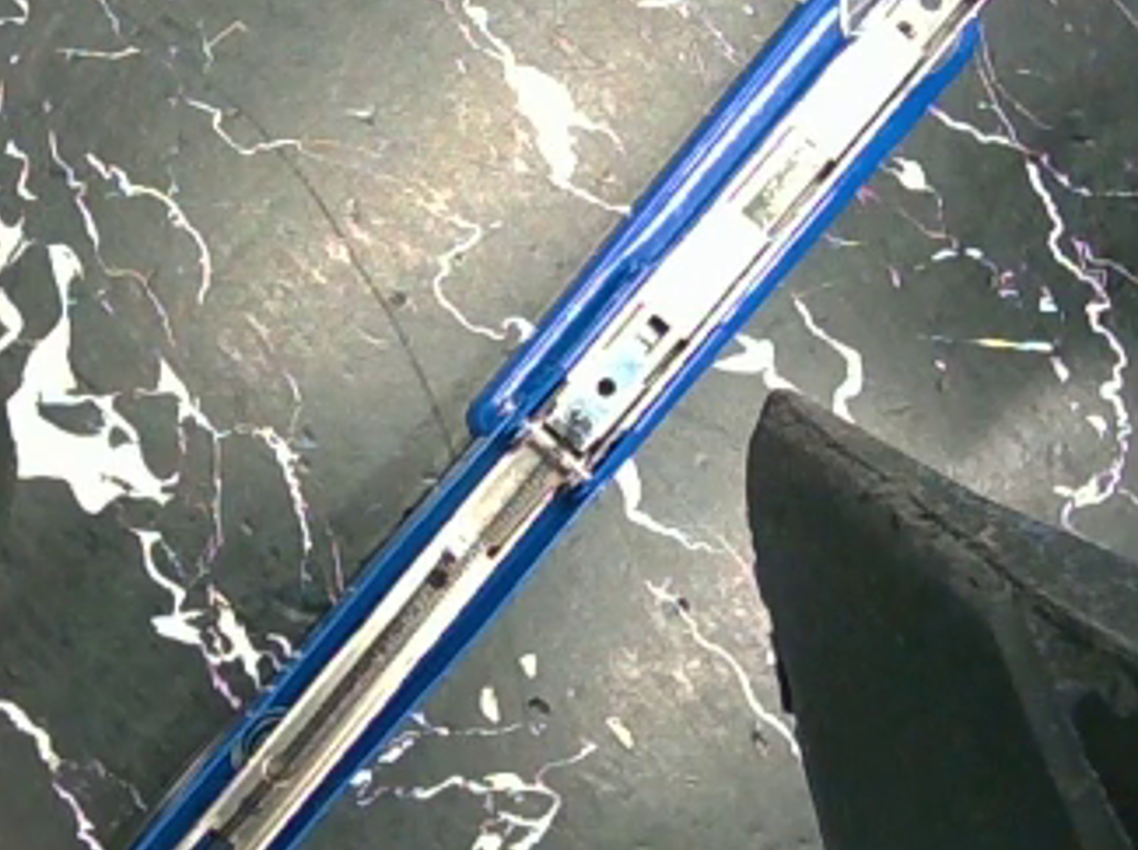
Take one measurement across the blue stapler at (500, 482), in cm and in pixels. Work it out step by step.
Physical size ≈ 2.6 cm
Opposite edges: (463, 451), (562, 535)
Size in pixels = sqrt((562 - 463)^2 + (535 - 451)^2) = 130 px
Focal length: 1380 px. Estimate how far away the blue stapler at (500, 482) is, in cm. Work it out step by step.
Depth = focal length * physical size / size in pixels = 1380 * 2.6 / 130 = 27.6 cm
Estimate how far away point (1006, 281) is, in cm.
31.1
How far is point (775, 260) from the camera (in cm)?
28.3
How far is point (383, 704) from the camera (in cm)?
26.3
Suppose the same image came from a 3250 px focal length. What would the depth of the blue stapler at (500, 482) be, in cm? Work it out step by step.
Depth = focal length * physical size / size in pixels = 3250 * 2.6 / 130 = 65.0 cm
